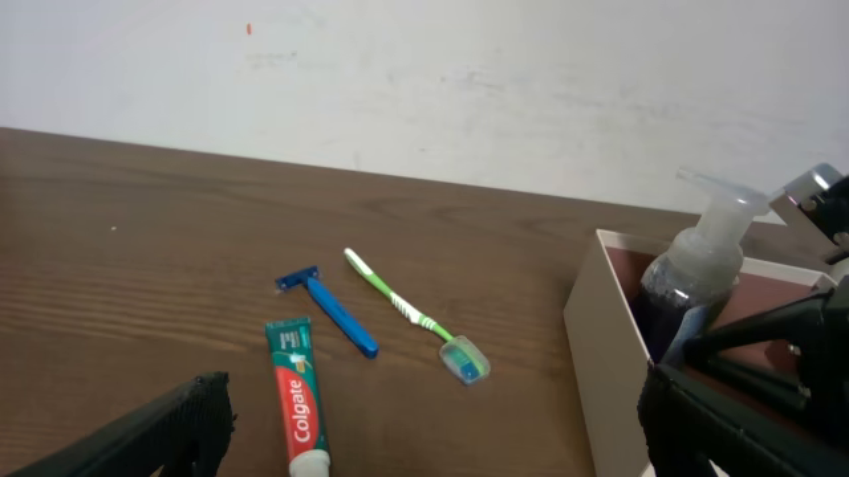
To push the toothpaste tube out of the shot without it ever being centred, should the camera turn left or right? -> right
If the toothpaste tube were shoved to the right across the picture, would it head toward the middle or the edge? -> the middle
